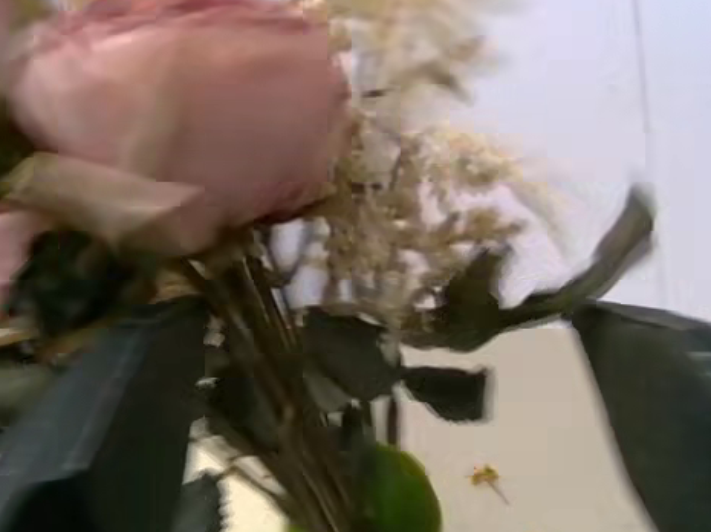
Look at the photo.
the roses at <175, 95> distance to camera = 8.5 cm
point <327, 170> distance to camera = 10.9 cm
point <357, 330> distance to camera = 12.2 cm
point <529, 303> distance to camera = 11.3 cm
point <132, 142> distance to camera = 8.6 cm
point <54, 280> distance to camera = 9.2 cm
